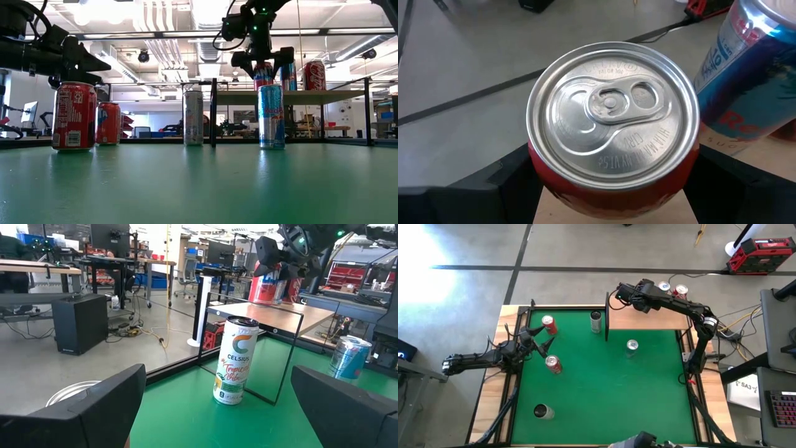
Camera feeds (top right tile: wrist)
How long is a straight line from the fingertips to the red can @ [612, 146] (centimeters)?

4.6

